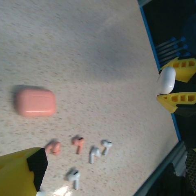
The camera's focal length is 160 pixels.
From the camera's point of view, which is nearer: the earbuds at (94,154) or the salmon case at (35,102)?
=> salmon case
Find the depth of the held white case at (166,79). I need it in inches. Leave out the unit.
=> 9.7
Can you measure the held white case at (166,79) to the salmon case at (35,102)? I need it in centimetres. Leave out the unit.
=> 20.3
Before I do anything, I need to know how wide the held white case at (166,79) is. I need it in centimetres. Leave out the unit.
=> 2.8
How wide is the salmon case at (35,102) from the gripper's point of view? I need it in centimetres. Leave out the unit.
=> 5.8
